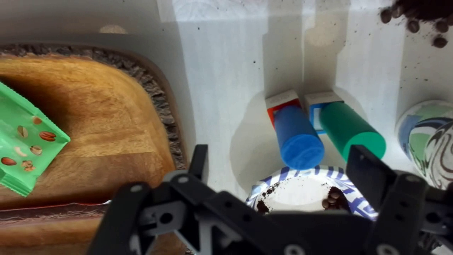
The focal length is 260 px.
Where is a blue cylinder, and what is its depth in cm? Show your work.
Location: (301, 145)
Opposite edges: (279, 147), (314, 128)
Span in pixels = √((314 − 279)² + (147 − 128)²) = 40 px
Real span ≈ 2.8 cm
Distance from the camera = focal length × real span ÷ span in pixels = 260 × 2.8 ÷ 40 = 18.2 cm
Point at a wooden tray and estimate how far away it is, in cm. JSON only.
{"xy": [82, 82], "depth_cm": 24.3}
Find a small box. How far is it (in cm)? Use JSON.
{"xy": [316, 100], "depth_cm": 23.2}
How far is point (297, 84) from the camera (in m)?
0.25
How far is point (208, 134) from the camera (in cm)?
27.8
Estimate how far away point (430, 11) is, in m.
0.22
